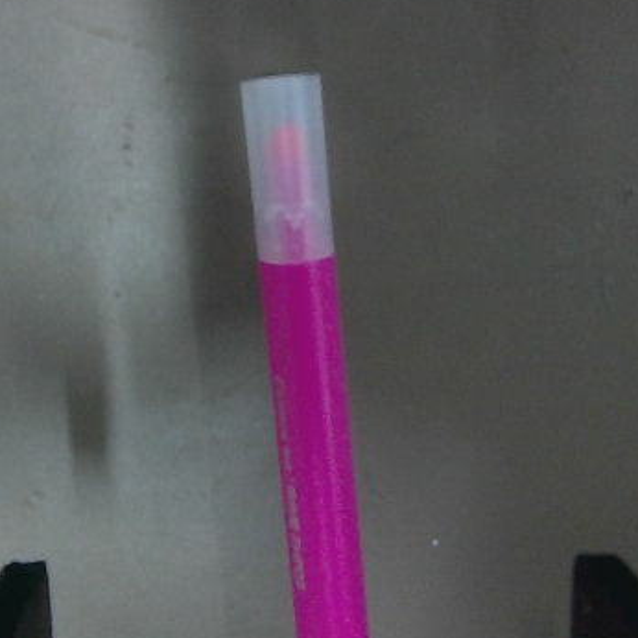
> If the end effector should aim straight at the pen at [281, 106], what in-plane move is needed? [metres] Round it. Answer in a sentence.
Pointing the fingers straight at the pen calls for a shift of 0.00m left and 0.09m up.
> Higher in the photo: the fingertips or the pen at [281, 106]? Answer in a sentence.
The pen at [281, 106] is higher in the photo.
